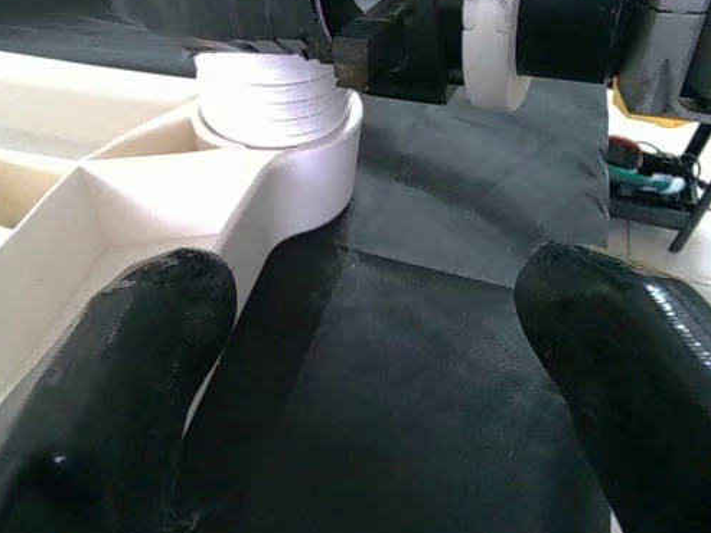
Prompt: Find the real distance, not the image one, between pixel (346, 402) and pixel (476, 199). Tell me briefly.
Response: A straight line from pixel (346, 402) to pixel (476, 199) would be 3.6 in long.

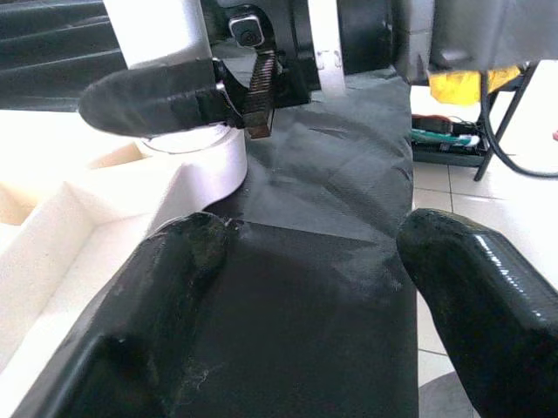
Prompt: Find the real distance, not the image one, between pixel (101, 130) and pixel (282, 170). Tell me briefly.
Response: A straight line from pixel (101, 130) to pixel (282, 170) would be 3.6 in long.

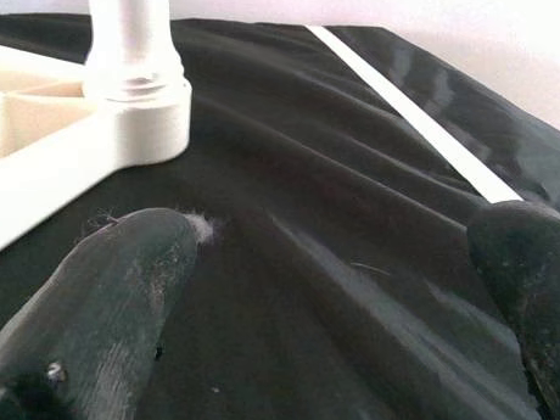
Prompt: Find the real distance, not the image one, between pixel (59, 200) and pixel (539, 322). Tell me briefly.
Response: A straight line from pixel (59, 200) to pixel (539, 322) would be 7.1 in long.

